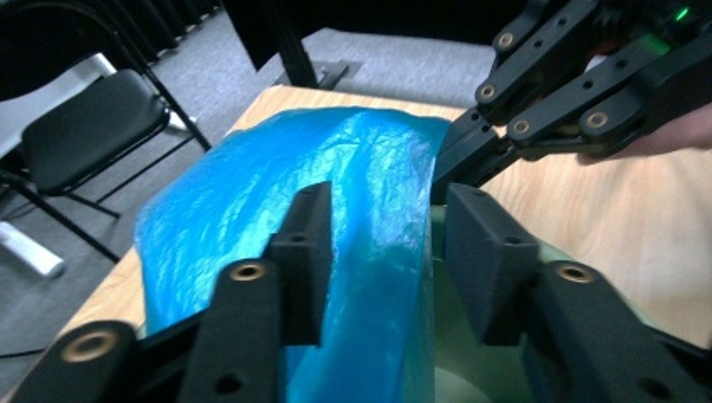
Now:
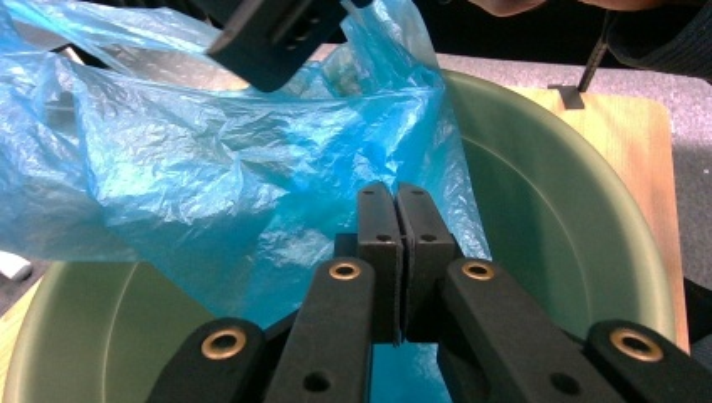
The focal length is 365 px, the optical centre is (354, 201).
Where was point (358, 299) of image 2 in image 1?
on the gripper
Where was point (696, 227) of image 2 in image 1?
out of view
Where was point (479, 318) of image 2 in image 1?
on the gripper
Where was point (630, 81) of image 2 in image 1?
hidden
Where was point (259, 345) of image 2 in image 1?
on the gripper
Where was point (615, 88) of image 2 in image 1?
hidden
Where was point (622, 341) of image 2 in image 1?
on the gripper
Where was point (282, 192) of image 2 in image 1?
out of view
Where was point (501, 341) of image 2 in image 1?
on the gripper
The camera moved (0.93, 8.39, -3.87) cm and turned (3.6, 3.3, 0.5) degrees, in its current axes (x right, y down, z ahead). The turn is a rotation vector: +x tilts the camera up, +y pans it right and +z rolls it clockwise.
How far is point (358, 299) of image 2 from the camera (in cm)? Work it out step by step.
Same point in image 1: it moves with the camera, so can't triangulate
Estimated depth ≈ 6.3 cm
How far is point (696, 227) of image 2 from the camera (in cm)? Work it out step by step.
Same point in image 1: out of view, so can't triangulate
Estimated depth ≈ 91.6 cm
